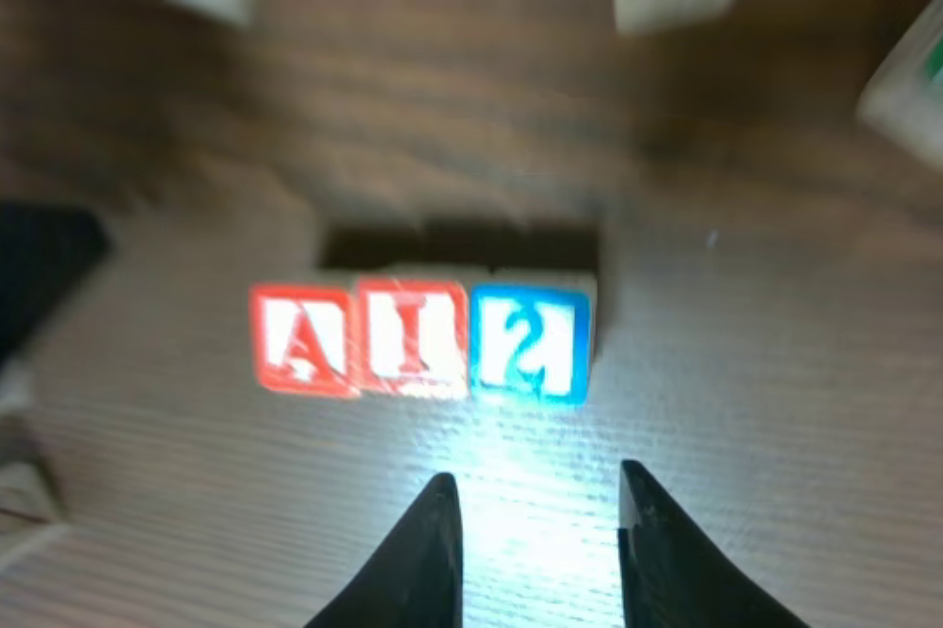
Find: distance between gripper tips and the blue-edged block @ (530, 320). [cm] A rough figure will do. Format: JSON
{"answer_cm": 5}

